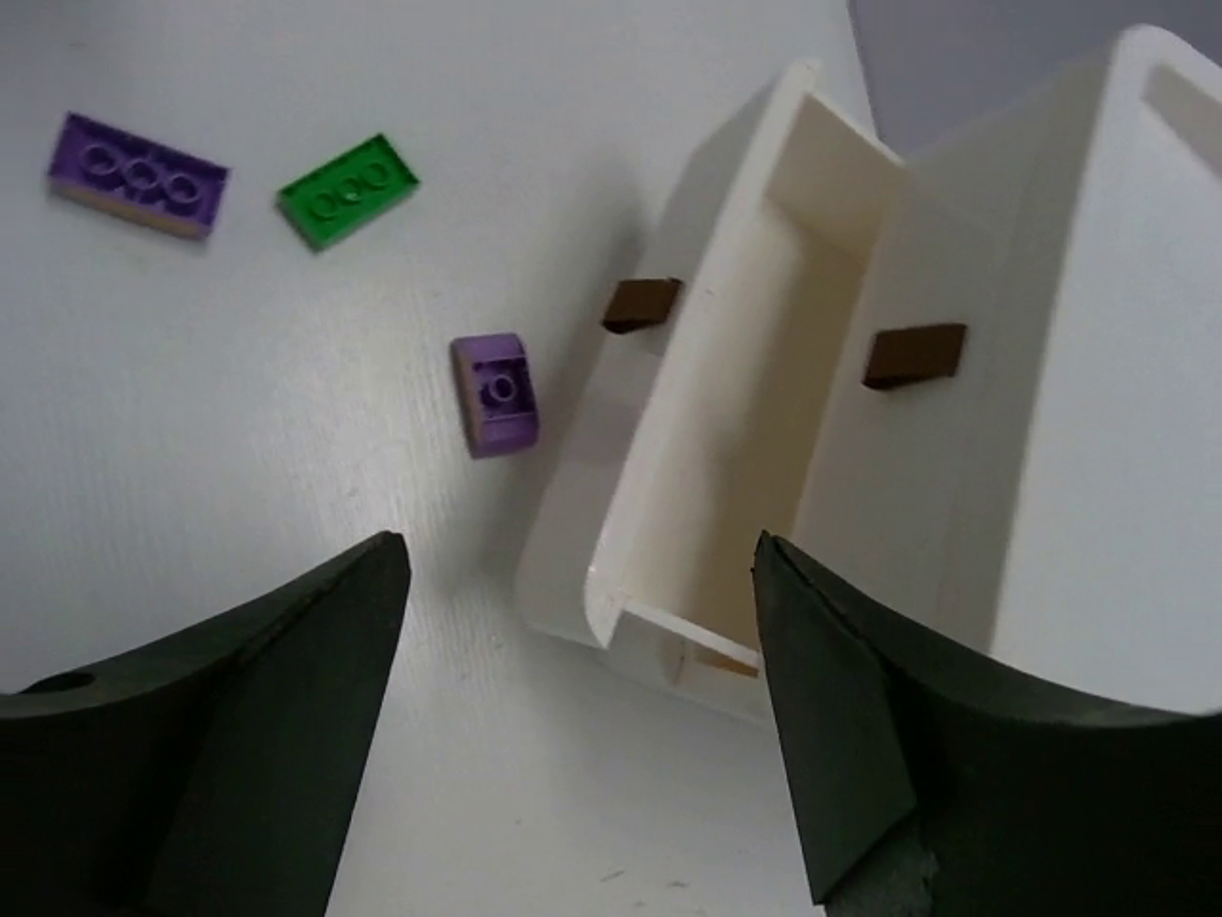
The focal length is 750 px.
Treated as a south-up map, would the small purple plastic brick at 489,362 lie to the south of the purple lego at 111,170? no
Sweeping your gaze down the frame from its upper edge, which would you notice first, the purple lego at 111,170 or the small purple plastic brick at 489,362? the purple lego
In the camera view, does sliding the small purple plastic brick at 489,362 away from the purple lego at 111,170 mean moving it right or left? right
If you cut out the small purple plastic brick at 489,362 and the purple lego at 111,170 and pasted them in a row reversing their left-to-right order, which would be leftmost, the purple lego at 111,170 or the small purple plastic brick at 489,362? the small purple plastic brick
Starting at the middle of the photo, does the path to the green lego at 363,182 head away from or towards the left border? towards
